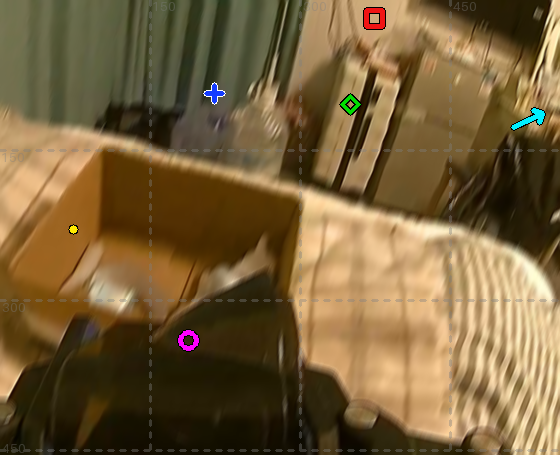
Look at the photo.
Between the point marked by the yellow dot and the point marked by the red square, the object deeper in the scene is the point marked by the red square.
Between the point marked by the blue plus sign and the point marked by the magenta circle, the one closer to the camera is the point marked by the magenta circle.
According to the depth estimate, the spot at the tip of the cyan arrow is 2.0 m from the camera.
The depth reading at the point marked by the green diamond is 1.9 m.
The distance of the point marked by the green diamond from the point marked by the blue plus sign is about 0.8 m.
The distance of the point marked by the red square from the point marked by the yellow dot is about 2.1 m.
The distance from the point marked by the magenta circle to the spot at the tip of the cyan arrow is 2.5 m.
